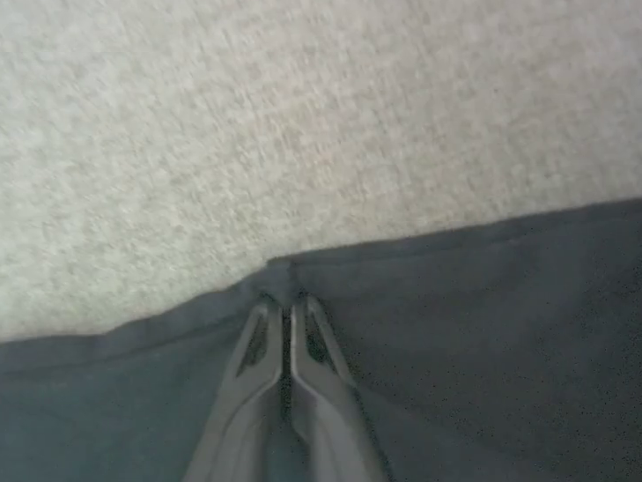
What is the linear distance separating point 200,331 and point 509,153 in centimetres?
7.6

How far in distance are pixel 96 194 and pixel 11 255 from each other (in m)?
0.026

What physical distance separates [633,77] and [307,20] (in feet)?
0.234

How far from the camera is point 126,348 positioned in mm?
96

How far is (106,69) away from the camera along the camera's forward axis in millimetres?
104

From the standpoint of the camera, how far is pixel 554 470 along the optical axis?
8.9 centimetres

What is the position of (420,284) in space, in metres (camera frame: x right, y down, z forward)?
(0.020, 0.009, 0.092)

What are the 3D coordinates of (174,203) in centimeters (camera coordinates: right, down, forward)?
(-3.3, -0.8, 9.7)

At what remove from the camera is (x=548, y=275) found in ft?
0.295

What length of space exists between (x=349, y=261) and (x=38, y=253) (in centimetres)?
7.3

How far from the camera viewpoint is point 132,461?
9.9 centimetres

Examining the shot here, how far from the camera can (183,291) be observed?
0.095 m

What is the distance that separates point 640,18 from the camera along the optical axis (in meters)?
0.094

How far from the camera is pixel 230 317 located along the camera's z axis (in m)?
0.094

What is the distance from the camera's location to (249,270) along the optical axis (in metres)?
0.095

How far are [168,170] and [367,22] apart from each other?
2.23 inches

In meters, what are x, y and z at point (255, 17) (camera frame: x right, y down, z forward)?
(-0.016, -0.053, 0.102)
